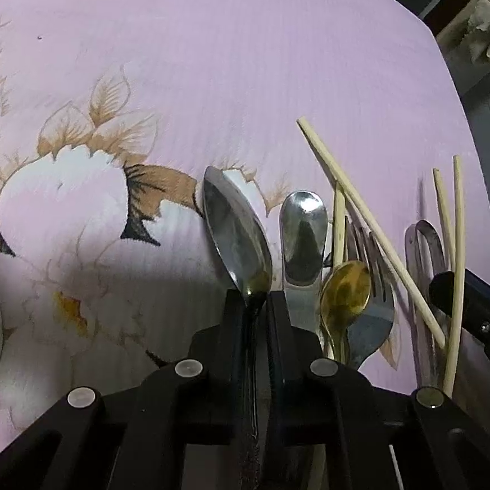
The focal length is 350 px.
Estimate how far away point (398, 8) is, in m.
0.29
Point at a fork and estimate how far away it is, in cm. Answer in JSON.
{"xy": [370, 330], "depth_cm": 12.3}
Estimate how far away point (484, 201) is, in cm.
21.9
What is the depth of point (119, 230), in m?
0.12
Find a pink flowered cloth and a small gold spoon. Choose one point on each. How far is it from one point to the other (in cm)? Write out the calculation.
Pink flowered cloth: pixel (45, 99), depth ≈ 12.1 cm
Small gold spoon: pixel (348, 286), depth ≈ 12.4 cm
Difference across the image ≈ 14.5 cm
Depth difference = 12.4 - 12.1 = 0.3 cm
Straight-line distance = sqrt(difference across the image^2 + depth difference^2) = sqrt(14.5^2 + 0.3^2) = 14.5 cm
